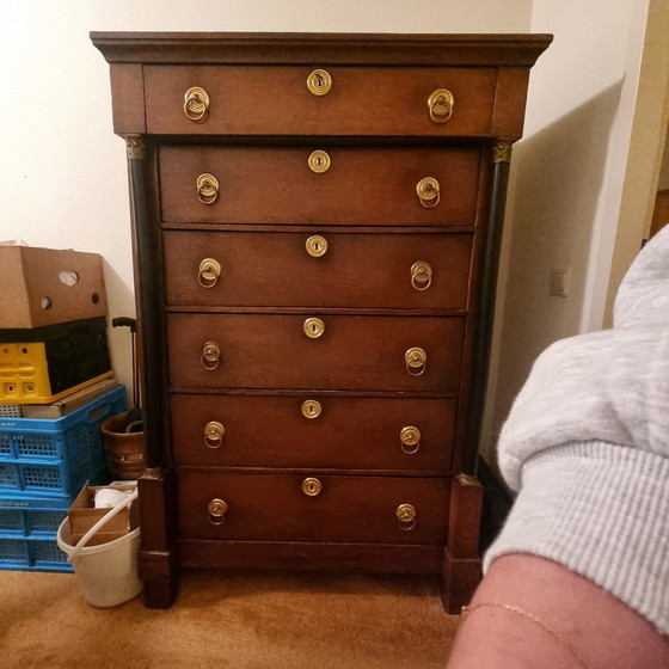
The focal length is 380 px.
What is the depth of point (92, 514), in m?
1.006
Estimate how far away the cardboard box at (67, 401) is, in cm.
107.1
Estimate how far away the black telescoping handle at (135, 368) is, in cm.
131.5
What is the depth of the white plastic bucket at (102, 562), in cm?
100.1
